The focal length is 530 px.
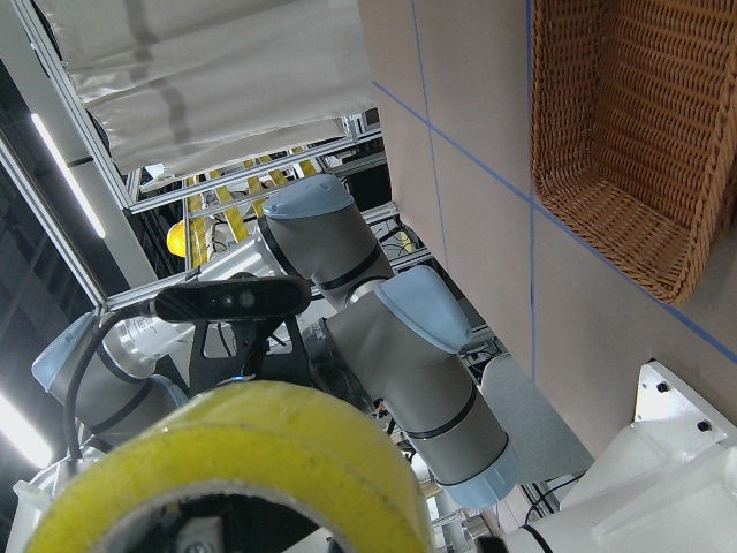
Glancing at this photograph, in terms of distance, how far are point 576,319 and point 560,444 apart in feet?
2.467

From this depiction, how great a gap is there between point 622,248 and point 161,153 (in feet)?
6.068

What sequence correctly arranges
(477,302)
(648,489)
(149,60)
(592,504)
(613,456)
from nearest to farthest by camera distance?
(648,489) < (592,504) < (613,456) < (477,302) < (149,60)

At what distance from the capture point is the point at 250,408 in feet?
0.484

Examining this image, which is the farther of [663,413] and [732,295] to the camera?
[663,413]

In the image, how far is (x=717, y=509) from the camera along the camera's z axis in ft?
1.787

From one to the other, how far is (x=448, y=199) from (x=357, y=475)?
41.73 inches

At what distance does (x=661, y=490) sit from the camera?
0.545 m

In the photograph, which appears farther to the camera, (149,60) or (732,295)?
(149,60)

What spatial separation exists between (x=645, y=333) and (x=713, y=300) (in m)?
0.132

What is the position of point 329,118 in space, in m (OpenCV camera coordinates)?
(-0.150, -0.604, 2.049)

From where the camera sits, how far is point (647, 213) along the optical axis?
21.26 inches

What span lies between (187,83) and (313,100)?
45.3 cm

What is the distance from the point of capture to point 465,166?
100.2cm

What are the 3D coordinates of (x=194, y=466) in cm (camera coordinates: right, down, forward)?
(-4.5, 4.9, 13.7)

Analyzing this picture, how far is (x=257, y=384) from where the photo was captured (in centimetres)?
17.3

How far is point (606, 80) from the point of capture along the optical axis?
54.1 cm

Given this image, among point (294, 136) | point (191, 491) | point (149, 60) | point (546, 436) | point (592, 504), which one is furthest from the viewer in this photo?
point (294, 136)

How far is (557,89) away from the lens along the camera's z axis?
0.561 meters

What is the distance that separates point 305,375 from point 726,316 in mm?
418

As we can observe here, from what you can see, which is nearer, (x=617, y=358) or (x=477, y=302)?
(x=617, y=358)

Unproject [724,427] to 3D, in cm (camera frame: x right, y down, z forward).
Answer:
(36.4, 15.7, 54.1)

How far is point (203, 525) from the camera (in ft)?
0.626
